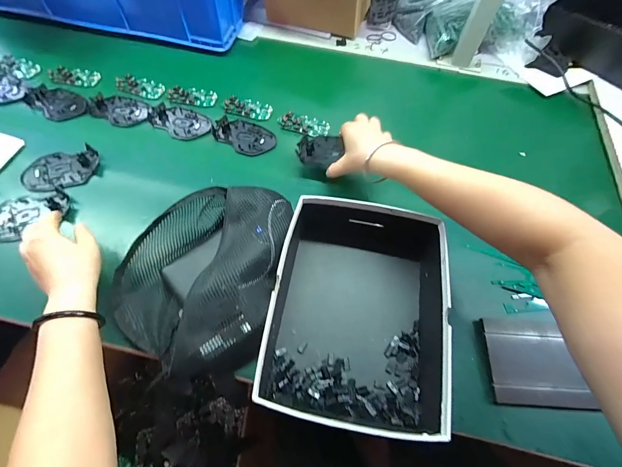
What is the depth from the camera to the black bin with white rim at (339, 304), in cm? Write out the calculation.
Edges: (356, 200), (356, 432)
Real size across the view ≈ 28.9 cm
Size in pixels = 432 - 200 = 232 px
Focal length ≈ 310 px
Depth = focal length · real size / size in pixels = 310 · 28.9 / 232 = 38.6 cm
